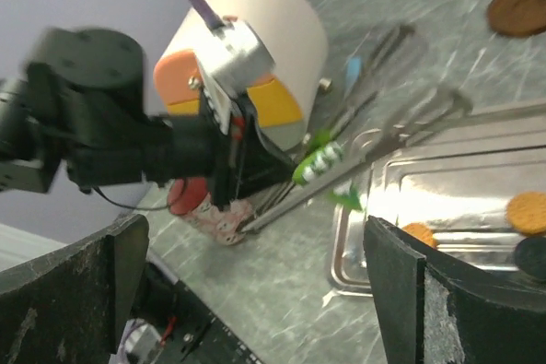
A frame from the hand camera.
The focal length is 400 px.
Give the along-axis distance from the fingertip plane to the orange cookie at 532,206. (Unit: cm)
17.0 centimetres
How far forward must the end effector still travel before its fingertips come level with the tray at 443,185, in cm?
23.8 centimetres
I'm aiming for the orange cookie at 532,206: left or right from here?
Right
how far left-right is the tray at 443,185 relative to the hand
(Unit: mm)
226 millimetres to the right
